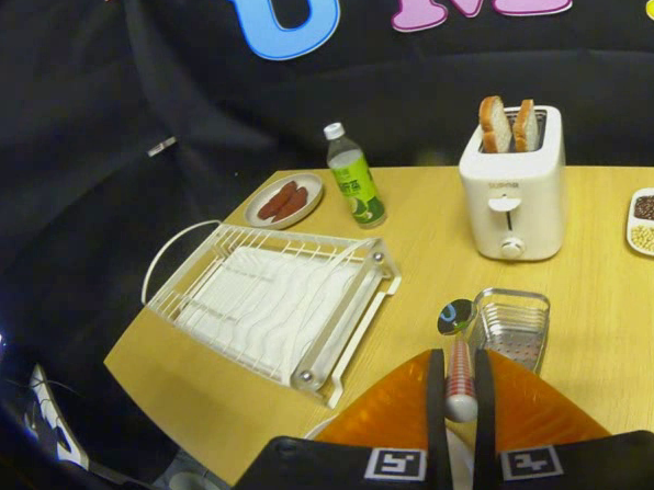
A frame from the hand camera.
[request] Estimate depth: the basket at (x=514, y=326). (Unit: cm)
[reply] 34.3 centimeters
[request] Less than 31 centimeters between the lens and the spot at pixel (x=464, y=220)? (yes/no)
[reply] no
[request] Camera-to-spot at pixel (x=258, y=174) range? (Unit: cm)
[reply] 116.3 centimeters
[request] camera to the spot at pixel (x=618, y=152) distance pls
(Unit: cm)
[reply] 54.5 centimeters
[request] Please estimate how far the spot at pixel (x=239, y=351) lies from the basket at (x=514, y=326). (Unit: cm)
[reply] 38.2 centimeters
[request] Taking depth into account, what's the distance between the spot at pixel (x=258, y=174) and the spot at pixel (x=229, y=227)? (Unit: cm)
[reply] 50.8 centimeters
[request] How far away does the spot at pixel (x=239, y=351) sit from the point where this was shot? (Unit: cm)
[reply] 51.0 centimeters
